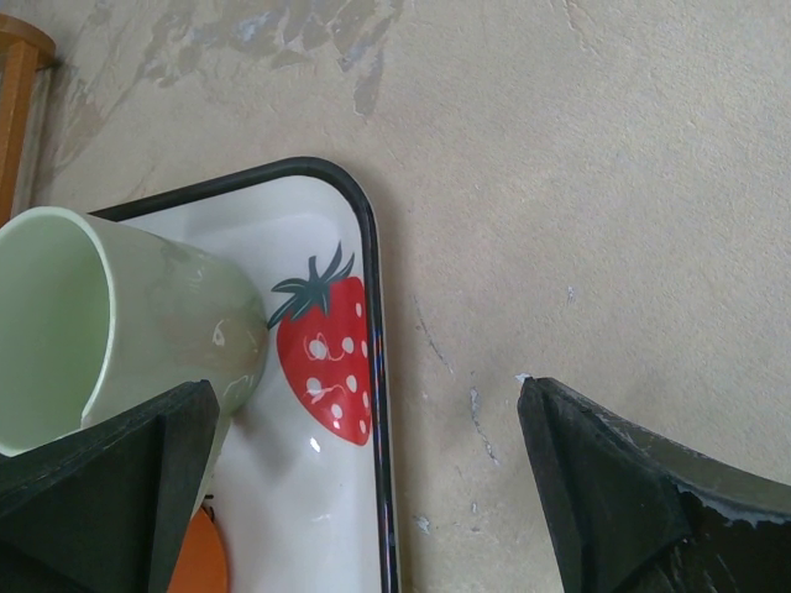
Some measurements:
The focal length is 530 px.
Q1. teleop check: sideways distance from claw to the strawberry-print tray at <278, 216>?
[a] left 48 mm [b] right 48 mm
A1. [a]

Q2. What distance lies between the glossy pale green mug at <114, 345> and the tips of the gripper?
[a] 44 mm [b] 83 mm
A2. [b]

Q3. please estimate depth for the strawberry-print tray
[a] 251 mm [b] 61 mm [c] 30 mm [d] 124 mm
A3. [a]

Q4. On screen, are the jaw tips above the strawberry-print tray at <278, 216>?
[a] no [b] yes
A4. [a]

